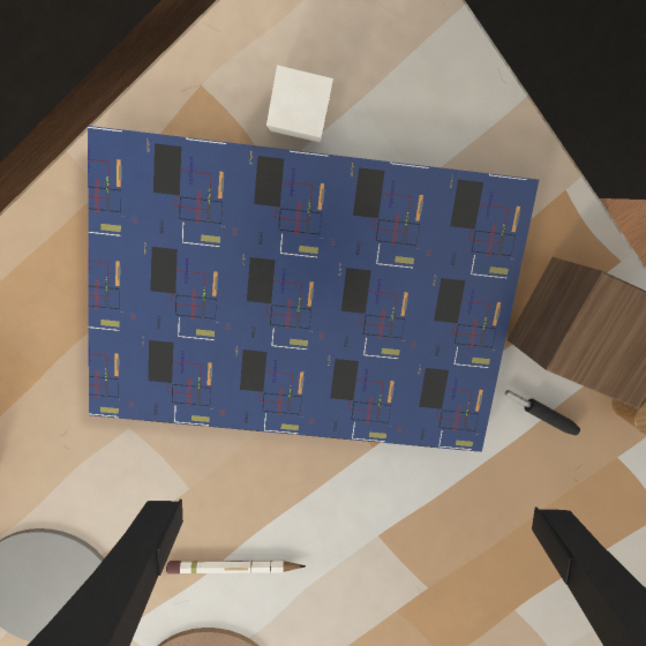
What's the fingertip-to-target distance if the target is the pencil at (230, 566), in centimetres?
27 centimetres
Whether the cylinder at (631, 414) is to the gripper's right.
yes
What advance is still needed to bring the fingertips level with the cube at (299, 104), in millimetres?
174 millimetres
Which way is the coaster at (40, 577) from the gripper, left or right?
left
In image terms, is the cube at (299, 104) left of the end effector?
yes
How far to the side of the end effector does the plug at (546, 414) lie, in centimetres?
right by 13 centimetres
